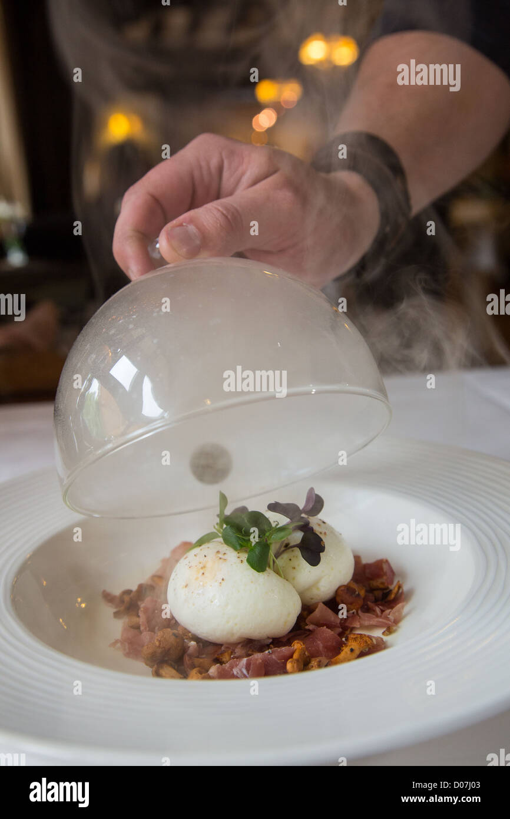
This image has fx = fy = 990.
Query: Check whether the distance from the camera to the poached egg seen at (230,596) is below 1000 millimetres.
(A) No (B) Yes
Result: B
Query: I need to know: is the spot at (240,631) nearer the camera than the spot at (122,248) is?
(A) Yes (B) No
Result: A
Query: Straight-line distance, the green leaf garnish seen at (267,531) to the poached egg seen at (230,596)?
(A) 34 millimetres (B) 17 millimetres
Result: A
Query: What's the range from the camera to the green leaf garnish seen at (267,531)?
(A) 450 millimetres (B) 298 millimetres
Result: A
Query: How far is the spot at (316,580) from the spot at (122,248)?
(A) 194 millimetres (B) 112 millimetres (C) 337 millimetres
Result: A
